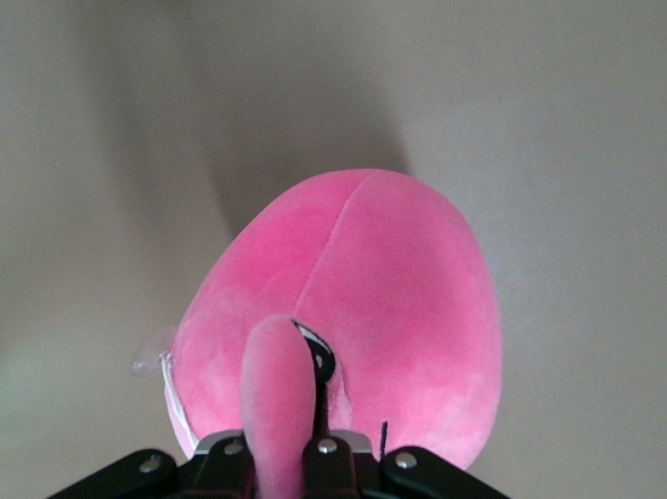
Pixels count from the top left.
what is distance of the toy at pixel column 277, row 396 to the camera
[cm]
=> 13.1 centimetres
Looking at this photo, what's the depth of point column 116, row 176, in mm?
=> 476 millimetres
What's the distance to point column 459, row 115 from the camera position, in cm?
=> 41.2 centimetres
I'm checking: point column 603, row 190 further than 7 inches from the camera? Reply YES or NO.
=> YES
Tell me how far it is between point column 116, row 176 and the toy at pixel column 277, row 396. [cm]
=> 42.0 centimetres
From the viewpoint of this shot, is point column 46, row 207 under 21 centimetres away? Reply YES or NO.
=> NO
